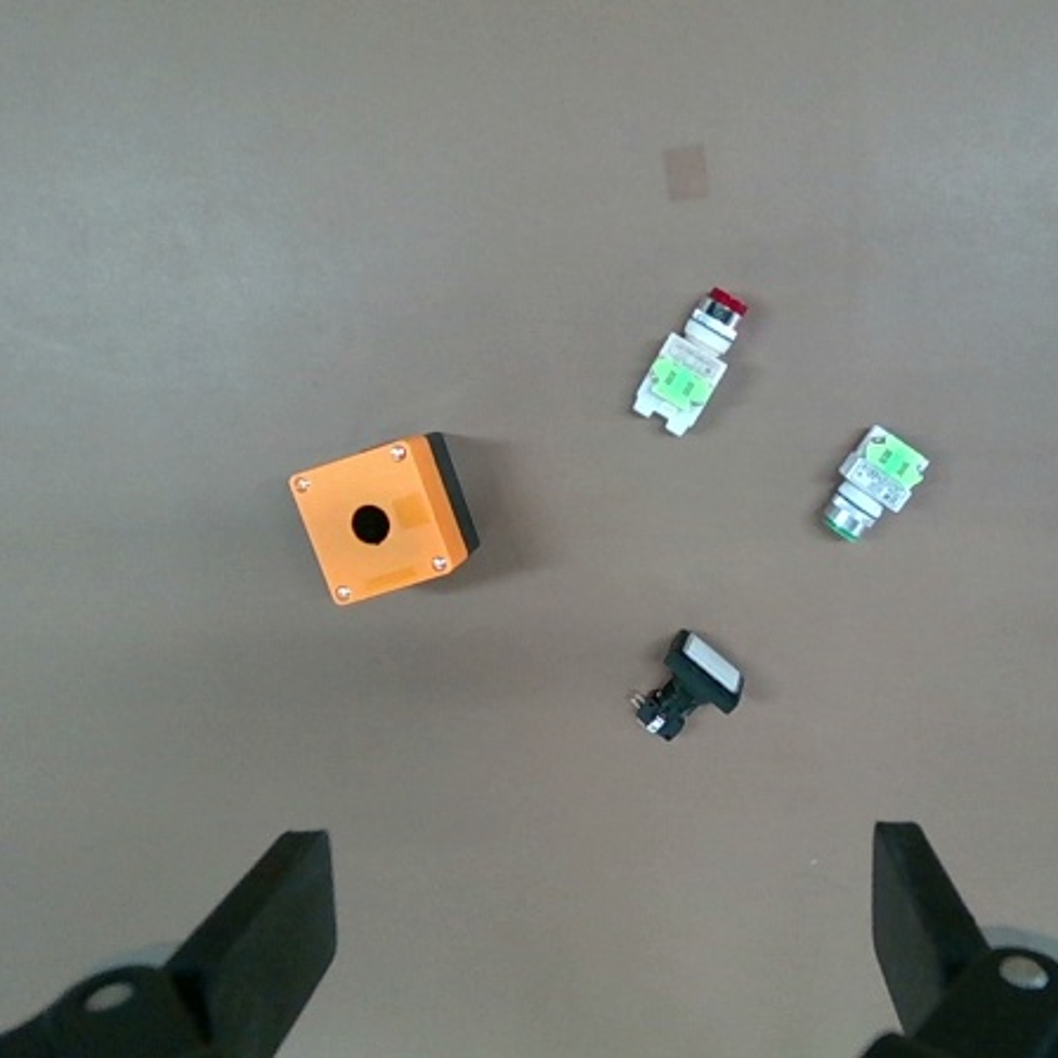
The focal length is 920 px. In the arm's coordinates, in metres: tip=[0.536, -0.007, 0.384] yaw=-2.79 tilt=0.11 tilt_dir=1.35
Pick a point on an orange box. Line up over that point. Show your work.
Orange box: at (388, 525)
Spot straight below the gripper: (686, 490)
Gap right in the image ≈ -0.163 m
Gap up in the image ≈ -0.008 m
Image right, in the arm's axes = (cos(yaw), sin(yaw)) = (cos(-2.79), sin(-2.79)) = (-0.939, -0.344)
Image up, in the arm's axes = (-sin(yaw), cos(yaw)) = (0.344, -0.939)
Move = gap right × image right + gap up × image up = -0.163 × (-0.939, -0.344) + (-0.008) × (0.344, -0.939) = (0.150, 0.064) m
New position = tip + move = (0.536, -0.007) + (0.150, 0.064) = (0.686, 0.057) m
Length of the move = √(0.150² + 0.064²) = 0.163 m
Already lined up (within 0.02 m)? 0.163 ≥ 0.02, so no
